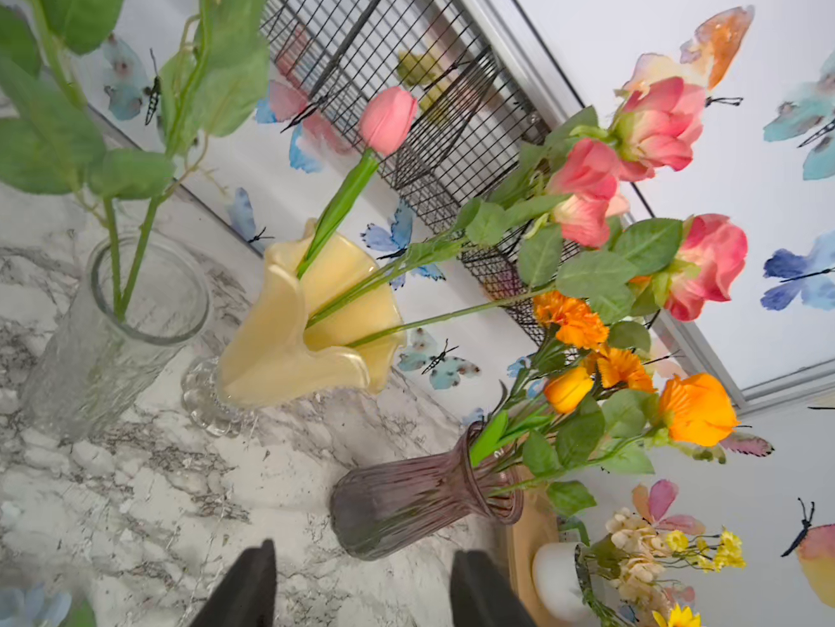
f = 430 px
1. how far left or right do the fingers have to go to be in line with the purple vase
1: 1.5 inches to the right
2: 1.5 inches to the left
1: 1.5 inches to the right
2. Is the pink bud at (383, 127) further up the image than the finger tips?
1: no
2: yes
2: yes
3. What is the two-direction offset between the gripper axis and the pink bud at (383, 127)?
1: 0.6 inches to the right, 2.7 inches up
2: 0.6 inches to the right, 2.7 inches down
1: 0.6 inches to the right, 2.7 inches up
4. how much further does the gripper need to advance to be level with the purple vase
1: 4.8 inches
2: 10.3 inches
2: 10.3 inches
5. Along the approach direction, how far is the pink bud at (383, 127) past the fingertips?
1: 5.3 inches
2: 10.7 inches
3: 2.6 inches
2: 10.7 inches
